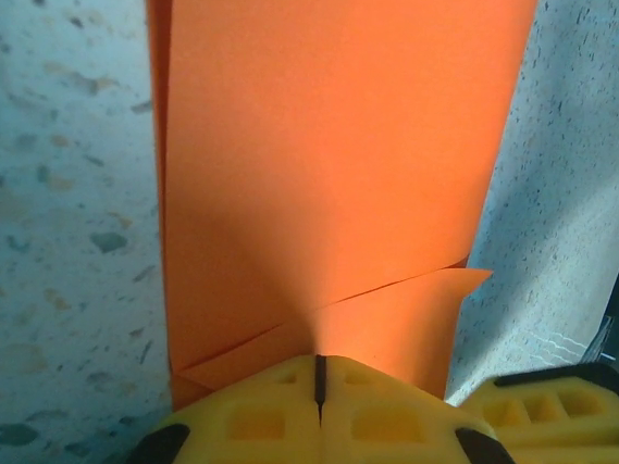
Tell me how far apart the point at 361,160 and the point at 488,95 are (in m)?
0.06

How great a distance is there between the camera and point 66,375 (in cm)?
5.6

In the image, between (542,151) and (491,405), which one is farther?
(542,151)

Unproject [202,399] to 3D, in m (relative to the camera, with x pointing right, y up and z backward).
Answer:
(-0.018, -0.028, -0.071)

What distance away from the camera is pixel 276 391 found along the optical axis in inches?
2.89

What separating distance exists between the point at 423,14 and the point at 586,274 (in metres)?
0.33

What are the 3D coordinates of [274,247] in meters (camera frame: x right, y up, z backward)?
(-0.006, -0.003, -0.076)

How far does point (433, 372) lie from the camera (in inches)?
5.69

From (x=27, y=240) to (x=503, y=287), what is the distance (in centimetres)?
17.9

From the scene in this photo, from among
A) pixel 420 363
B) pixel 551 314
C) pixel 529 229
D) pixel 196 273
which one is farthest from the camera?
pixel 551 314

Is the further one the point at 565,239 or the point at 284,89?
the point at 565,239

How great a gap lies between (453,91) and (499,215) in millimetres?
68

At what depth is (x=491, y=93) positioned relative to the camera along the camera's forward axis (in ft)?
0.38

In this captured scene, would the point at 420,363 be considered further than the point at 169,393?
Yes

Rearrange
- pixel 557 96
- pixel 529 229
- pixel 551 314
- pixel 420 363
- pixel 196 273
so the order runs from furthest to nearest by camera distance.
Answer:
pixel 551 314, pixel 529 229, pixel 557 96, pixel 420 363, pixel 196 273

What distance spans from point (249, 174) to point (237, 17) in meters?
0.02

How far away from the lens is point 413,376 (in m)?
0.13

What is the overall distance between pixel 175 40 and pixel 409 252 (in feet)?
0.25

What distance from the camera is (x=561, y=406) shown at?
0.13 metres

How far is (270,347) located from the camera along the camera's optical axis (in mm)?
83

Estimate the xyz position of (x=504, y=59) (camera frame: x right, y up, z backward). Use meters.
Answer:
(0.054, 0.048, -0.115)

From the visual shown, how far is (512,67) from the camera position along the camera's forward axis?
4.77 inches

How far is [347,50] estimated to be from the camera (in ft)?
0.24
